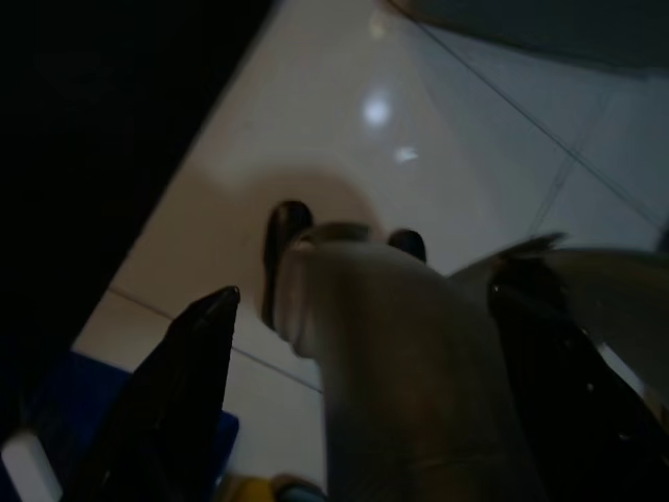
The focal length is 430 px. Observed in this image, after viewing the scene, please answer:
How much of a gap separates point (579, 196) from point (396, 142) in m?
0.359

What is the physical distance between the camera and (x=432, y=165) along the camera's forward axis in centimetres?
66.6

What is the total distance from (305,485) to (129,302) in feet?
1.262

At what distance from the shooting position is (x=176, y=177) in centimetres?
57.7

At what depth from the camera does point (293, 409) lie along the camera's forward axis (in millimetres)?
645

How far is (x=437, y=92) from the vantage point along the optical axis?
0.663 meters

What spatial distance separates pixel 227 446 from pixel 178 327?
61.2 cm

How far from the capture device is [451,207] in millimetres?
679

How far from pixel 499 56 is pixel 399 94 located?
0.187 metres

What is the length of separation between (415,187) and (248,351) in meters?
0.353

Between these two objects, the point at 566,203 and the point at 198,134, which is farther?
the point at 566,203

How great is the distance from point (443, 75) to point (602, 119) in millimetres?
330

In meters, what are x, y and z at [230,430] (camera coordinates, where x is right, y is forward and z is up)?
(-0.157, 0.622, -0.264)

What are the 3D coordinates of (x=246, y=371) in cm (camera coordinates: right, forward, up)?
(-13.4, 62.1, -17.7)

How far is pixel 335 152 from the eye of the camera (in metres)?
0.629

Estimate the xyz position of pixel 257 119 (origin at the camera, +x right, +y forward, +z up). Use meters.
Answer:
(-0.113, 0.599, 0.184)

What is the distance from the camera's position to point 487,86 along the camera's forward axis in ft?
2.256

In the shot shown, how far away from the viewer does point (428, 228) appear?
67.2 centimetres

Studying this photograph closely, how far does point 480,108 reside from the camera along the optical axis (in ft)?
2.244
